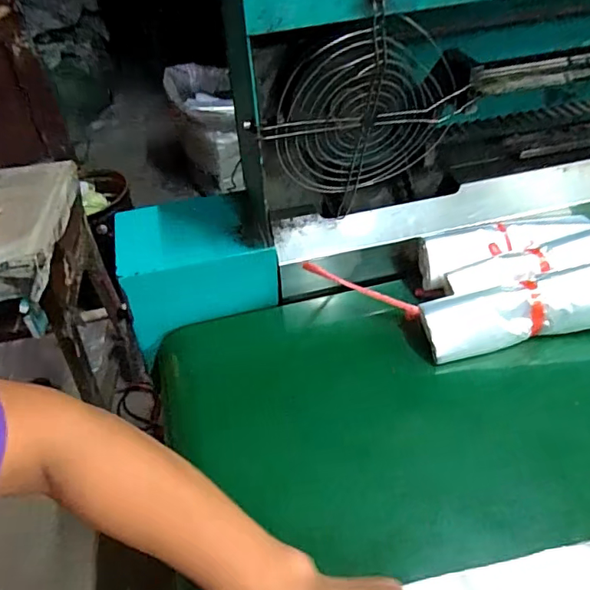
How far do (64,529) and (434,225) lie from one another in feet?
2.976

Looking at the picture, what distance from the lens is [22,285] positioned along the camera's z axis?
2.920ft

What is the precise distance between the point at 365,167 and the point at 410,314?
0.529 feet

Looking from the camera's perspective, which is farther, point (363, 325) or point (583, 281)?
point (363, 325)

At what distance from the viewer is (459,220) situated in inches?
23.25

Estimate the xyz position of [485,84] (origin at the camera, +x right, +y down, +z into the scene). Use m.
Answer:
(0.183, -0.203, 0.495)

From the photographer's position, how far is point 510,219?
0.597 metres

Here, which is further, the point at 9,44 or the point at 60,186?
the point at 9,44

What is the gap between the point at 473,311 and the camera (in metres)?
0.511

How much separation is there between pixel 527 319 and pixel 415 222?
159 mm

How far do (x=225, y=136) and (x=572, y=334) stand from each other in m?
1.367

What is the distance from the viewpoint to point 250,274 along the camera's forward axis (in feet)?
1.813

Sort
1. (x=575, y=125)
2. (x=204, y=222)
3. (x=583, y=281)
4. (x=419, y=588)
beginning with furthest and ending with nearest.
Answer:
(x=575, y=125), (x=204, y=222), (x=583, y=281), (x=419, y=588)

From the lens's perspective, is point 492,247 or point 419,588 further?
point 492,247

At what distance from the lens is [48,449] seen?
0.314 m

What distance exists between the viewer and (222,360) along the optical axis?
1.989 ft

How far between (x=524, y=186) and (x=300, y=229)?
26.7 centimetres

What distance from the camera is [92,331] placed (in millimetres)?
1492

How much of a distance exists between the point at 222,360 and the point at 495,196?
370mm

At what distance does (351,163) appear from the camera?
1.631 ft

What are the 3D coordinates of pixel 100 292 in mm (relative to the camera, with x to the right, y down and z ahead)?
(-511, -7, 1320)

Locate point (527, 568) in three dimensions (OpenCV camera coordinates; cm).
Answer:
(16.3, 19.2, 36.5)

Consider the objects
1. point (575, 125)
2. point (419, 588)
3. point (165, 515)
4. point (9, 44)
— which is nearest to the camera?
point (165, 515)
